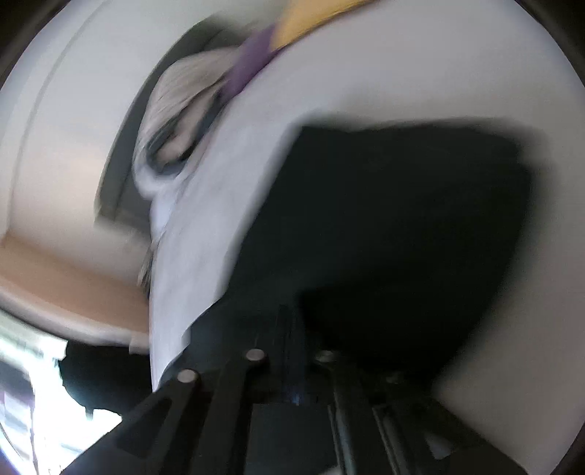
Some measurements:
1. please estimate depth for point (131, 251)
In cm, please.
~183.9 cm
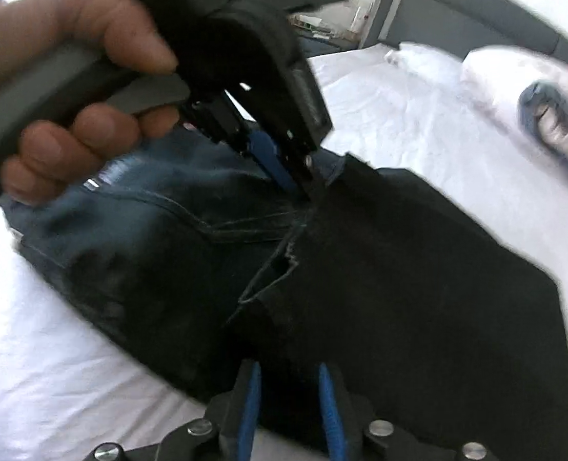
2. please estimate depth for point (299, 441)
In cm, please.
~12.6 cm
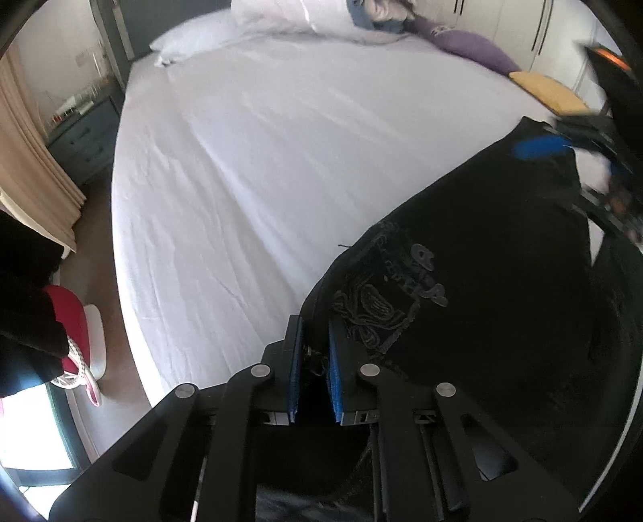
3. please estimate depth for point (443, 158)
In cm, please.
~24.2 cm
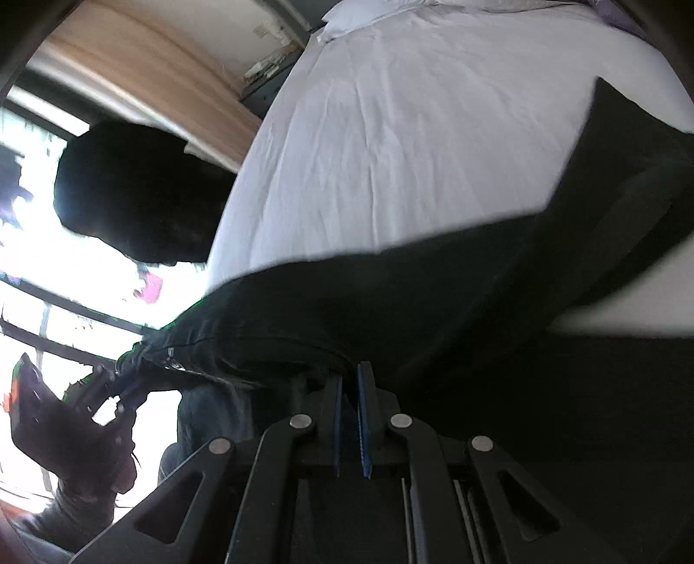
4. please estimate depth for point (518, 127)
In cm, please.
~15.4 cm
